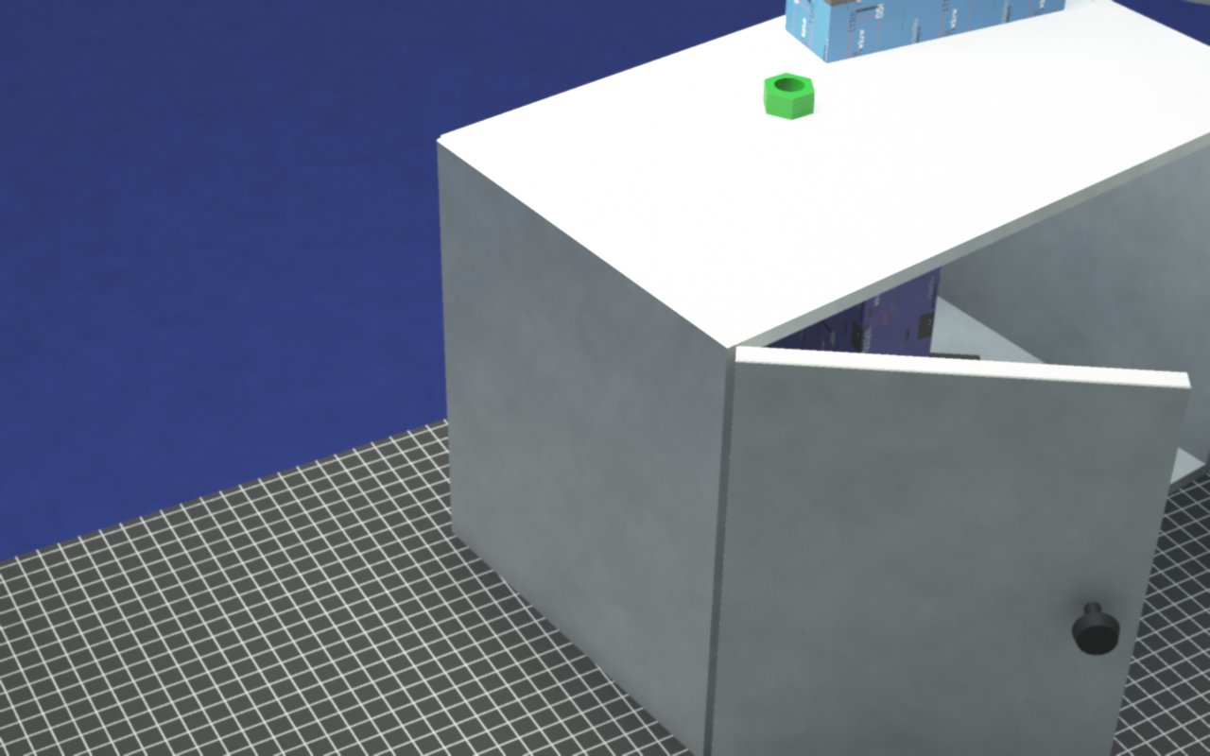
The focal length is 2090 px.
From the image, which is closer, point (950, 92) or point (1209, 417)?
point (950, 92)

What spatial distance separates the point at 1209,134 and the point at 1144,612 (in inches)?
13.51

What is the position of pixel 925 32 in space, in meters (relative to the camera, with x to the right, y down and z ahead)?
(0.225, -0.242, 1.465)

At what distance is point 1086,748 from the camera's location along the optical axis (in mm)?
1306

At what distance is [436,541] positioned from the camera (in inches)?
60.26

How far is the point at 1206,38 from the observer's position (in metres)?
4.239

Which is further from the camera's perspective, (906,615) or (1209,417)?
(1209,417)

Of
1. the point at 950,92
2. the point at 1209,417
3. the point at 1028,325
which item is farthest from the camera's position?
the point at 1028,325

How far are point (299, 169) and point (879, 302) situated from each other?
2539 mm

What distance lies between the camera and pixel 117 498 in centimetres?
300.4

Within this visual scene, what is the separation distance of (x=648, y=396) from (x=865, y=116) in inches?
10.60

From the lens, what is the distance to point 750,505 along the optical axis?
47.78 inches

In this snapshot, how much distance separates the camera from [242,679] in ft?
4.632

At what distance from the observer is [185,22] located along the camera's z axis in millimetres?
4232

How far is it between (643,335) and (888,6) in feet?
1.163

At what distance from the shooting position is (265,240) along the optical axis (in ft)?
11.709

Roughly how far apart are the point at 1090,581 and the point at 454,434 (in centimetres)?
47.3

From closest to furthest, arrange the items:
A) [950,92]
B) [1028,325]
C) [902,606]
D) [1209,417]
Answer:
[902,606]
[950,92]
[1209,417]
[1028,325]

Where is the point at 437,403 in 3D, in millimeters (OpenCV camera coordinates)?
(-257, 38, 3200)

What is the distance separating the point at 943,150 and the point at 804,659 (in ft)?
1.112

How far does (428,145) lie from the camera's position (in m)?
3.842

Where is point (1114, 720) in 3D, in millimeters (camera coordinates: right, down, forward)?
(314, 211, 1290)

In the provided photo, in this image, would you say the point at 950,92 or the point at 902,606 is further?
the point at 950,92
